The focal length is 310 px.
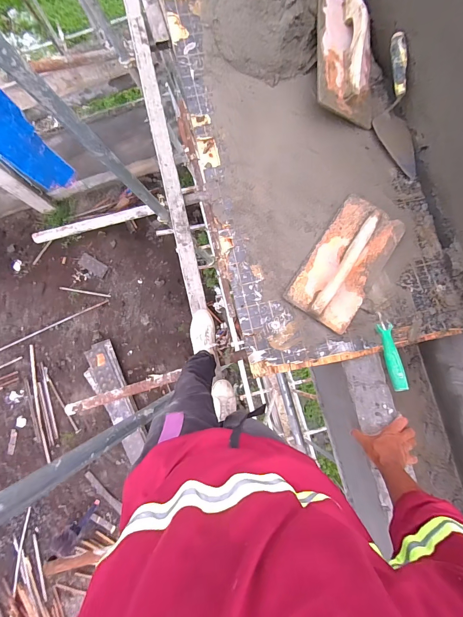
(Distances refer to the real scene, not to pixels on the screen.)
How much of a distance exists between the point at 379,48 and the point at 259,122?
37.7 cm

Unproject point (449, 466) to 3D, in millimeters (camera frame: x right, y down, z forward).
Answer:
(666, 482, 953)

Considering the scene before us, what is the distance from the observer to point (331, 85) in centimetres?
69.1

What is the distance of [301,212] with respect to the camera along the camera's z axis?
28.67 inches

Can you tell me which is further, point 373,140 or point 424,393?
point 424,393

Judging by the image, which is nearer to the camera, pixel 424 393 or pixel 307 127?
pixel 307 127

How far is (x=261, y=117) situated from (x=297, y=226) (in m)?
0.274

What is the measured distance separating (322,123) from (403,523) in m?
0.806

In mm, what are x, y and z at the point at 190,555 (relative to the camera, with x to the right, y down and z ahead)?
(-36, 214, 271)

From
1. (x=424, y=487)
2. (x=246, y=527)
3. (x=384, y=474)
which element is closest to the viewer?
(x=246, y=527)

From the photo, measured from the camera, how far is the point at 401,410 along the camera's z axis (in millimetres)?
989

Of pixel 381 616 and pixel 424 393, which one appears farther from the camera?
pixel 424 393

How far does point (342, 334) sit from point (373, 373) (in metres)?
0.119

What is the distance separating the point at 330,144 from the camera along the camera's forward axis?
2.442 feet

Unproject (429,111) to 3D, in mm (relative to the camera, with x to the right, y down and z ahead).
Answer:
(433, -432, 684)

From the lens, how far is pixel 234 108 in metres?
0.737

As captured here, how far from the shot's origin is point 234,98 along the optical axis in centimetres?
74.2

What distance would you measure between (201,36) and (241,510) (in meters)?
0.966

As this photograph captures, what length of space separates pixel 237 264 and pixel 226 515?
1.659ft

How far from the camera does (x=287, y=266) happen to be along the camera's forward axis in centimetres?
71.0

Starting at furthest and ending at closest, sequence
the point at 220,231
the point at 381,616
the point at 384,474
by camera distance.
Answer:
the point at 220,231 > the point at 384,474 > the point at 381,616

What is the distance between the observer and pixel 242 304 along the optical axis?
710mm

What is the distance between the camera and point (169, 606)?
0.225 m
